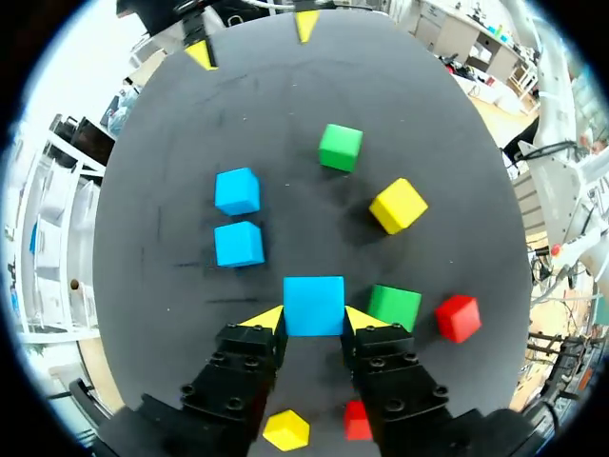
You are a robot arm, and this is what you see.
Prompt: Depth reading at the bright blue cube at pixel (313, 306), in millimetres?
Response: 99

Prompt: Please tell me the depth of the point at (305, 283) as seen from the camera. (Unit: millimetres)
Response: 102

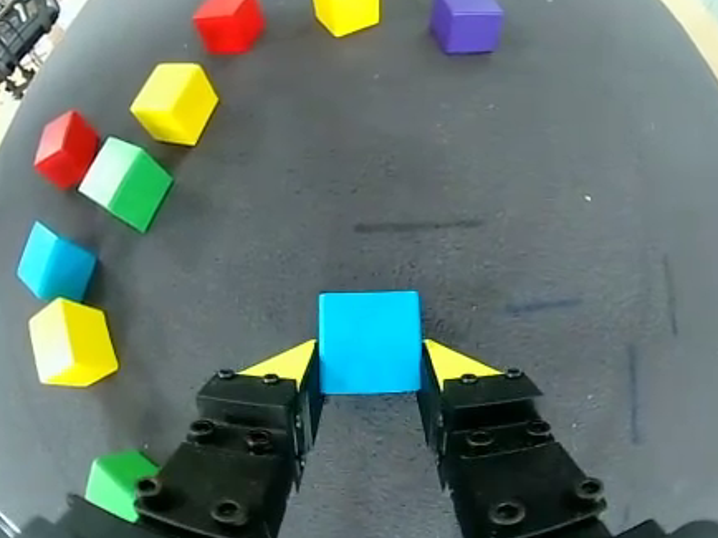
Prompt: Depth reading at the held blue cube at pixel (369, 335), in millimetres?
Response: 104

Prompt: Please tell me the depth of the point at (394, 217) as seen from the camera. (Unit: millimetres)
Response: 139

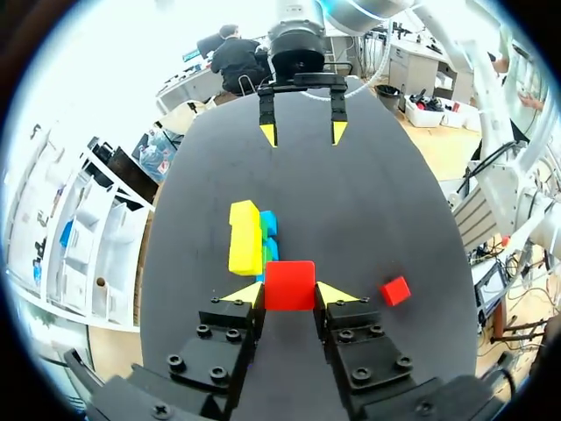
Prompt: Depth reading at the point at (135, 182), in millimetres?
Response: 1398

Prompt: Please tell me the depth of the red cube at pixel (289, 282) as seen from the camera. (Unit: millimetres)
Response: 104

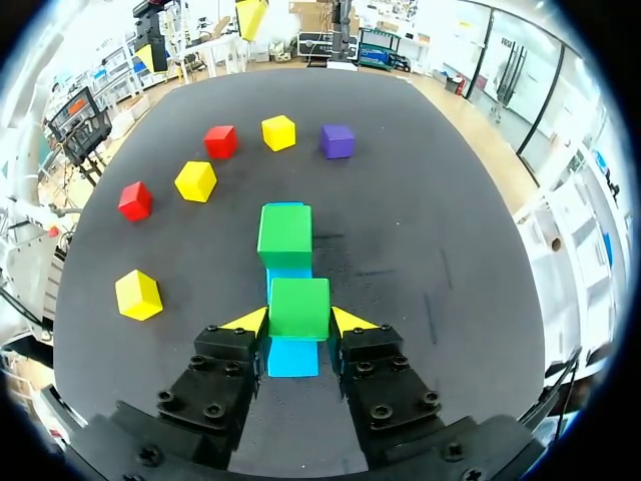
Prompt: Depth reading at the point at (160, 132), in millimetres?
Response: 282

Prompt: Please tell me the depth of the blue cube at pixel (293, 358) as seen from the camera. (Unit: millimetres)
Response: 108

